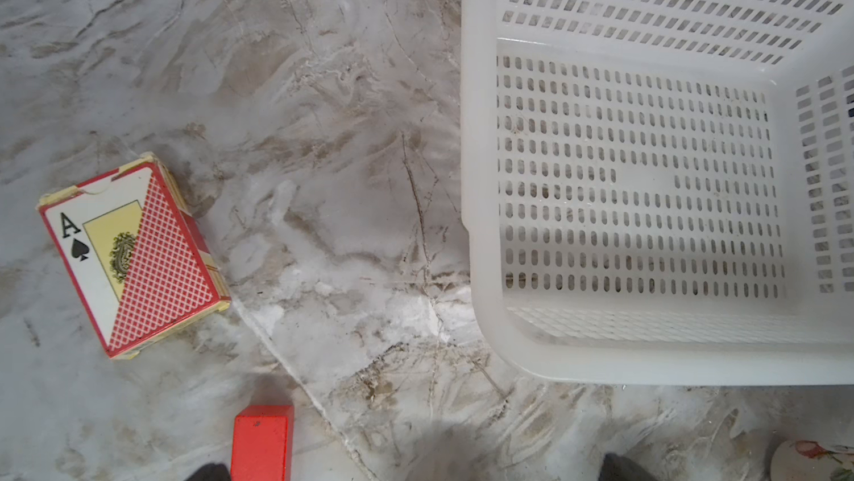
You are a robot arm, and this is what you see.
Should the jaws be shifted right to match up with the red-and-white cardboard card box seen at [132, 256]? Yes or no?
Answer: no
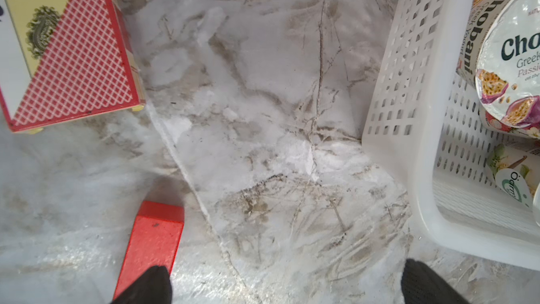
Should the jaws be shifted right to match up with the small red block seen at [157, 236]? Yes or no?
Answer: no
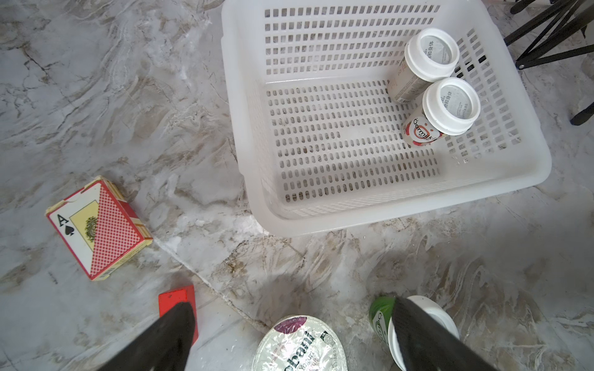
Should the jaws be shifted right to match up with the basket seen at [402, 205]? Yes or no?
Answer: yes
